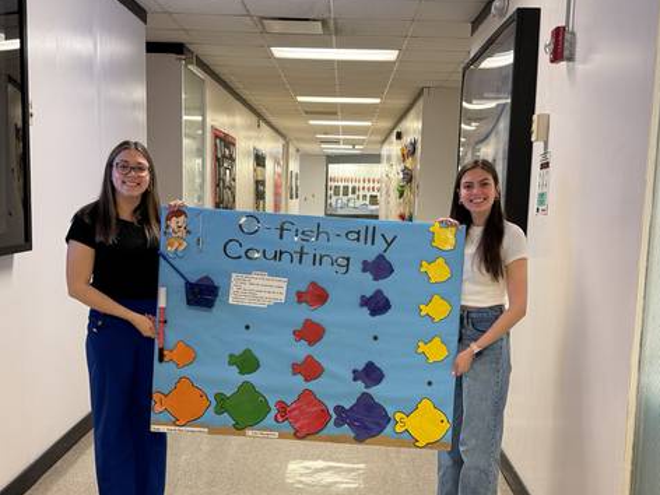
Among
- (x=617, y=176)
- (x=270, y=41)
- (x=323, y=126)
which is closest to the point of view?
(x=617, y=176)

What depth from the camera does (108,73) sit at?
4942 mm

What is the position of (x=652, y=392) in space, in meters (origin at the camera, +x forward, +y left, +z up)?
(2.19, -0.90, -0.40)

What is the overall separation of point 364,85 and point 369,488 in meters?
6.10

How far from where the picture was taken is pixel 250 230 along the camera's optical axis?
2.82 metres

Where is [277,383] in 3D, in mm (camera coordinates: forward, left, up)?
(2761, 183, -477)

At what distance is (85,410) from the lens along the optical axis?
4577mm

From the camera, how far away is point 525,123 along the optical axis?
3.74m

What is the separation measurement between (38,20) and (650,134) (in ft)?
9.29

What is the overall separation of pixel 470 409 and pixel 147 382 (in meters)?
1.23

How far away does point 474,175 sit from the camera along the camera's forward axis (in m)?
2.90

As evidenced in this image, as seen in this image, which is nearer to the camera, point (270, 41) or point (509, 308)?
point (509, 308)

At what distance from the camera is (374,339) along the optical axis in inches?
108

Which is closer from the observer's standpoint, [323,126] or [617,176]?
[617,176]

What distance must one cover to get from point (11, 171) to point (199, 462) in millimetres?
1721

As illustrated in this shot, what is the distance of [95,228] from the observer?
9.57 feet

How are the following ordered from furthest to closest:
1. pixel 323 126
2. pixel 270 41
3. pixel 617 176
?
pixel 323 126 → pixel 270 41 → pixel 617 176

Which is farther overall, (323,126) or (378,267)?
(323,126)

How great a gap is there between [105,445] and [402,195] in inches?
318

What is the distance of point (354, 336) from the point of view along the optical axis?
2.76 metres

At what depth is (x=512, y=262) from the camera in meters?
2.86

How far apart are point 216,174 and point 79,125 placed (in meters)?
4.27

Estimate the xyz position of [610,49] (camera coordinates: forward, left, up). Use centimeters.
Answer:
(268, -93, 65)
